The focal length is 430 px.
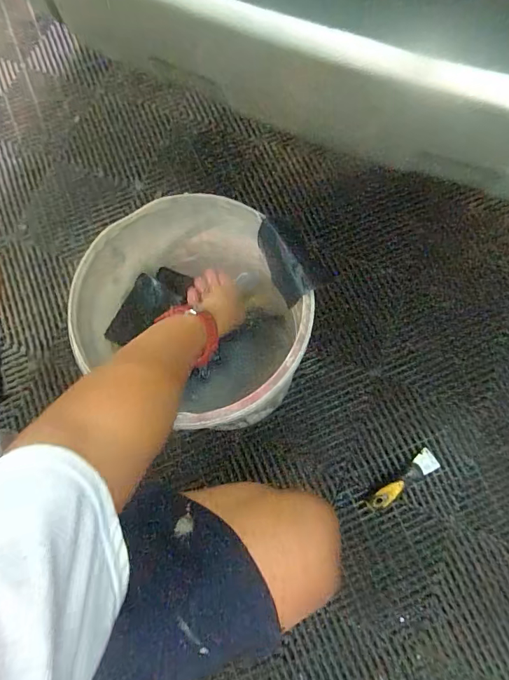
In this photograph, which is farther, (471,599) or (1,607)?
(471,599)

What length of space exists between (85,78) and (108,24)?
75.5 centimetres

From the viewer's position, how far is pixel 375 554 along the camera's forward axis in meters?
0.699

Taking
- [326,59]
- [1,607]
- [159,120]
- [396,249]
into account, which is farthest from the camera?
[159,120]

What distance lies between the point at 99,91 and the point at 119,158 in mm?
165

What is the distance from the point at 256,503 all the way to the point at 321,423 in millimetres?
327

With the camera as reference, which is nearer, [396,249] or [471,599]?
[471,599]

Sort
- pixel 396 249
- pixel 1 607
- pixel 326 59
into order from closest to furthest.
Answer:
pixel 1 607 < pixel 326 59 < pixel 396 249

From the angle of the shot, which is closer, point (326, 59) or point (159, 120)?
point (326, 59)

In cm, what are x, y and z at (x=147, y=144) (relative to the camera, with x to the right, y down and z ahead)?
(-22.7, -42.7, 98.3)

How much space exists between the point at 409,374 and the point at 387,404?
7.2 centimetres

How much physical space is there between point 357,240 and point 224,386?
1.436ft

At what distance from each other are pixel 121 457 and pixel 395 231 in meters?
0.709

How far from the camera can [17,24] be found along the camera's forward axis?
42.71 inches

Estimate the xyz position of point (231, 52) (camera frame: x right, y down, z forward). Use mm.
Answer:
(-15, -223, 346)

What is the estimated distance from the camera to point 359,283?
0.842 metres

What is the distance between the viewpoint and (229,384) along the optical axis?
0.636 m

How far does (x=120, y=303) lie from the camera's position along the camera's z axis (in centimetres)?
63.4

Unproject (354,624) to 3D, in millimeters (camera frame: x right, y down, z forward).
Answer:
(167, 462, 669)

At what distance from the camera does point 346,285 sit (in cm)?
84.6

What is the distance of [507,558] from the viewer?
0.674m

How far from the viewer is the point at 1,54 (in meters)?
1.065

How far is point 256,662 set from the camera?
67.8cm
